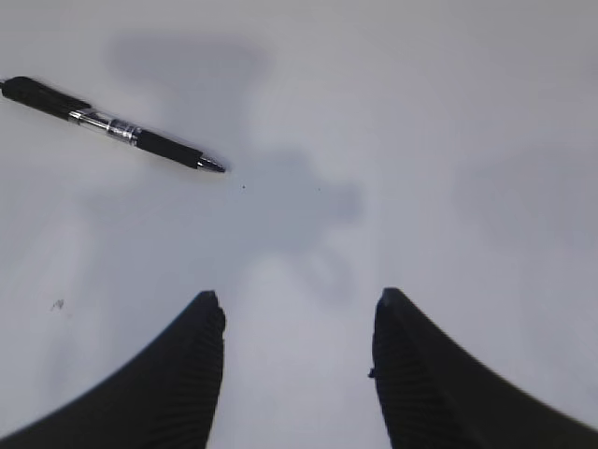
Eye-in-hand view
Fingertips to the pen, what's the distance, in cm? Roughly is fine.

24 cm

